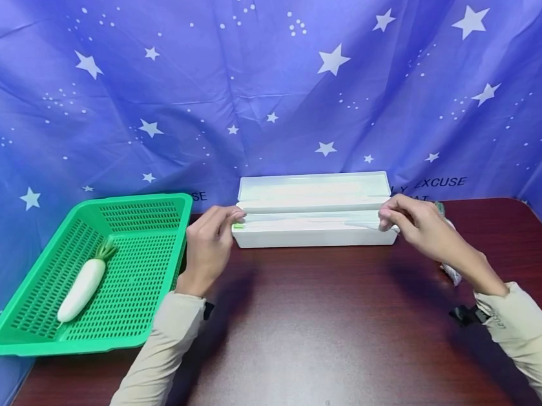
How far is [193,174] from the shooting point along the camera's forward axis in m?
0.690

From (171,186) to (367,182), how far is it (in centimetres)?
44.5

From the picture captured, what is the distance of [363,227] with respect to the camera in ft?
1.941

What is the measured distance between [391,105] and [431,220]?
29.5 cm

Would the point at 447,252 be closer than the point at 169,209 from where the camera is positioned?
Yes

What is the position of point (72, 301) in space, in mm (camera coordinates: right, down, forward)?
(-373, 205, 593)

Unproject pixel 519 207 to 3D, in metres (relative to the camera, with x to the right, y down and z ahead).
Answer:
(0.583, 0.013, 0.670)

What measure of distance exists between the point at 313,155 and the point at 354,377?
17.98 inches

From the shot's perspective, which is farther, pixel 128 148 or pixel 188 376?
pixel 128 148

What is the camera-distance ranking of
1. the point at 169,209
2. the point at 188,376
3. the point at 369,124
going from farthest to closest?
the point at 169,209 → the point at 369,124 → the point at 188,376

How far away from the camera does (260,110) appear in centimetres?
53.4

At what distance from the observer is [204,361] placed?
52.1cm

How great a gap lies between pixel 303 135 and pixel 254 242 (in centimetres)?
26.6

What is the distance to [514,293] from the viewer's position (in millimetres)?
347

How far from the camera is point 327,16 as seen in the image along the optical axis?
417 mm

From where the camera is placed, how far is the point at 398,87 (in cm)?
53.4

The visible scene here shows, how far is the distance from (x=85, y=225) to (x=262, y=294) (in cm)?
43.3

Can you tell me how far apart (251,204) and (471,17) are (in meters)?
0.520

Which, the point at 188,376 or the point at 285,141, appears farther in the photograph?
the point at 285,141

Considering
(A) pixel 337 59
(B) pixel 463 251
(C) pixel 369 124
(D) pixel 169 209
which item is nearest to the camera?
(B) pixel 463 251

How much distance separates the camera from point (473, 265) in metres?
0.365

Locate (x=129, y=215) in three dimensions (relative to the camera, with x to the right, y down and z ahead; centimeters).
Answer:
(-32.5, 3.0, 71.5)

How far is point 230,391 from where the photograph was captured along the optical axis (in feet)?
1.563
